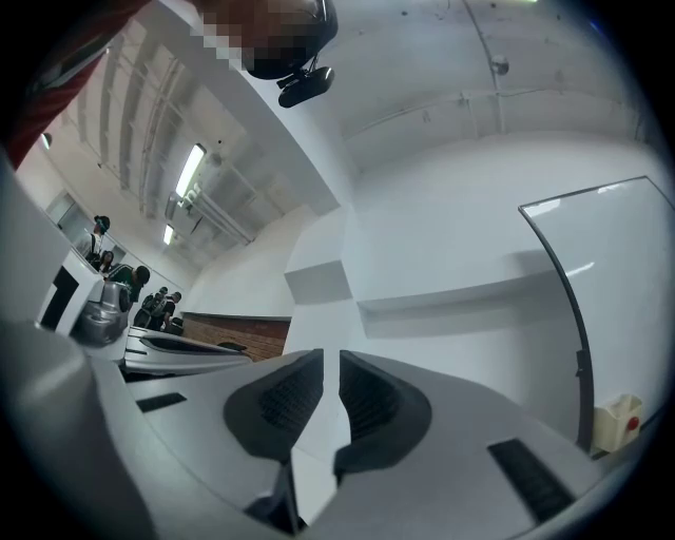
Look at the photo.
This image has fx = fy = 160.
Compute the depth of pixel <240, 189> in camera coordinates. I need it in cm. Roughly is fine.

219 cm

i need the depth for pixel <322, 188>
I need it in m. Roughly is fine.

0.98 m

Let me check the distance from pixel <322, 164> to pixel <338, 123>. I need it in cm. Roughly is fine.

104 cm

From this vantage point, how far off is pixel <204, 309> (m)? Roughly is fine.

2.21 m

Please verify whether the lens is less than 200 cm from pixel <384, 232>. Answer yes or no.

yes

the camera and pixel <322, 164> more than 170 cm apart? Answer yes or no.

no

